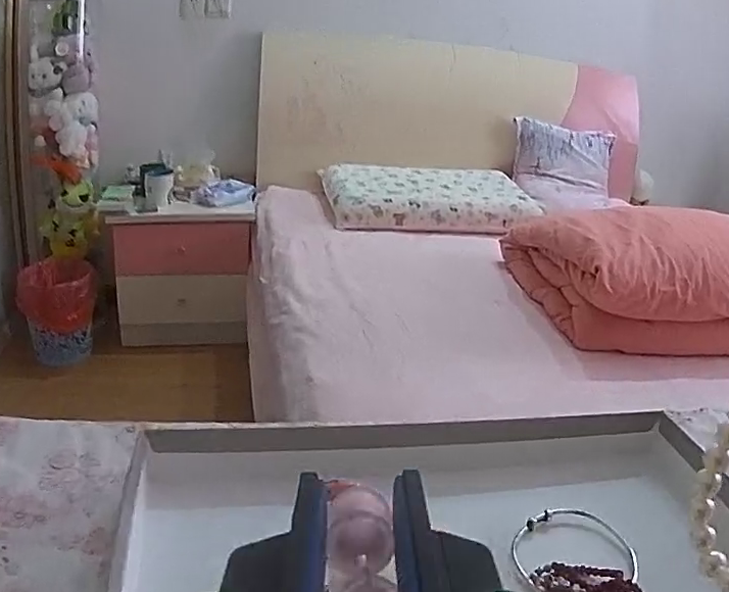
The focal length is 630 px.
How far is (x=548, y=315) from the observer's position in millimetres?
1390

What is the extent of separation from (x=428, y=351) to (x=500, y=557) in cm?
89.2

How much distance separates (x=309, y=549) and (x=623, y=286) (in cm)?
119.2

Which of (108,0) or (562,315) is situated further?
(108,0)

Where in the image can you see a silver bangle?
(575,536)

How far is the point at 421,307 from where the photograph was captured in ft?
4.485

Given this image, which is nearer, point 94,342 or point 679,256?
point 679,256

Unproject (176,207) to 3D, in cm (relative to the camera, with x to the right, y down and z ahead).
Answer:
(-58.4, -28.0, 188.4)

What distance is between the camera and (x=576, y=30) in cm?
223.4

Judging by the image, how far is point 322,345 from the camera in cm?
117.7

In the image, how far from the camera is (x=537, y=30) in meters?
2.212

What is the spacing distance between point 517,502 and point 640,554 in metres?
0.078

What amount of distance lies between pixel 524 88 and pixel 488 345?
136.4cm

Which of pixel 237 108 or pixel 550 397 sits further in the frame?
pixel 237 108

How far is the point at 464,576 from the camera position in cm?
8.1

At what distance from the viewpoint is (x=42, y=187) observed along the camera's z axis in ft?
6.372

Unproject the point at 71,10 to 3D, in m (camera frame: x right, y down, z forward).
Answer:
(-0.930, -0.931, 1.711)

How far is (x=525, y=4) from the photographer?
2.166m
